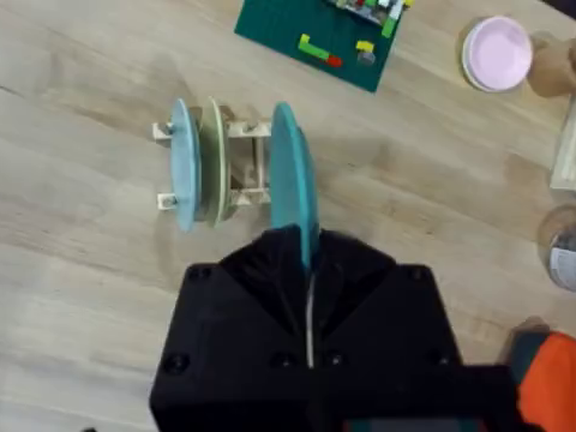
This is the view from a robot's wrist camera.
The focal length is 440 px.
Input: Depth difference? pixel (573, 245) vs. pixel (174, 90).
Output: 7.5 cm
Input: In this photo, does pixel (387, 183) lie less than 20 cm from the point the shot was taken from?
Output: nope
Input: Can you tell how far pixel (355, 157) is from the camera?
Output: 47.9 cm
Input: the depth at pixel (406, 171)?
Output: 49.3 cm
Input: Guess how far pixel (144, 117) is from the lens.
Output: 43.3 cm
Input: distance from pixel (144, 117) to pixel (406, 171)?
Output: 28.4 cm
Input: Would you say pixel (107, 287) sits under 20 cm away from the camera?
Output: nope
